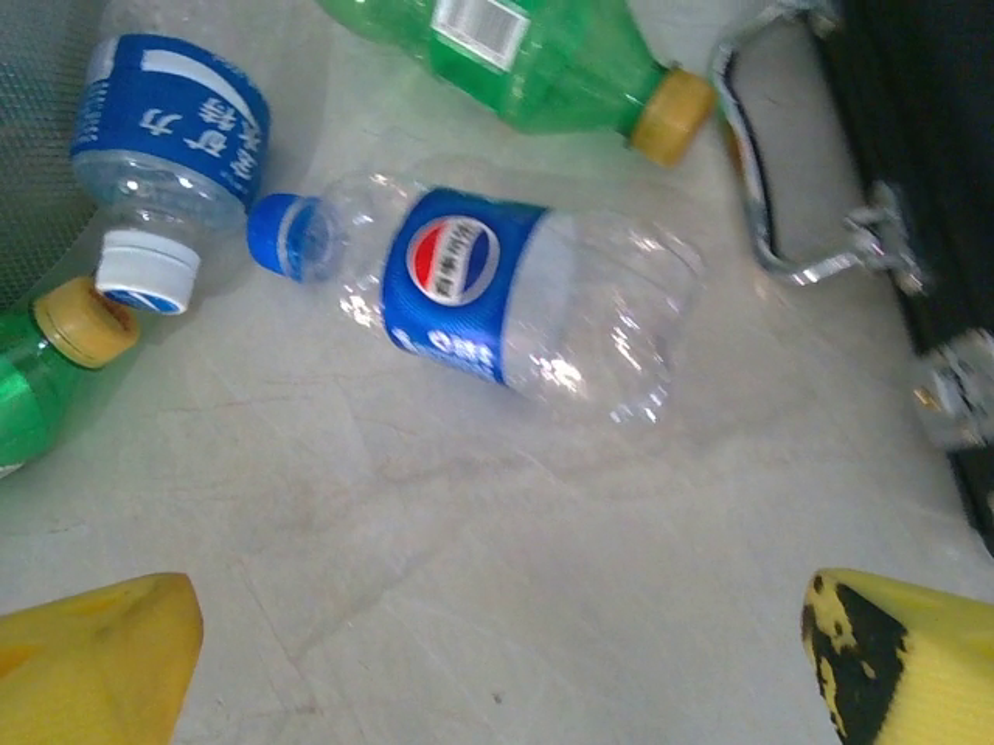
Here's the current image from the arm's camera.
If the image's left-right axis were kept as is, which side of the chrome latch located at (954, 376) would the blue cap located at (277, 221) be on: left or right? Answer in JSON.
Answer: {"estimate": "left"}
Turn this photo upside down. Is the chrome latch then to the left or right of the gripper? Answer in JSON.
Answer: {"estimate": "left"}
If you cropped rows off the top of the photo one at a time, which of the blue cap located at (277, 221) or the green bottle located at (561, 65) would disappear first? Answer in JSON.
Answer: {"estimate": "the green bottle"}
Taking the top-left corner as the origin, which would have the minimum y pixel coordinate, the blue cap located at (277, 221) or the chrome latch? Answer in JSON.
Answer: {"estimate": "the blue cap"}
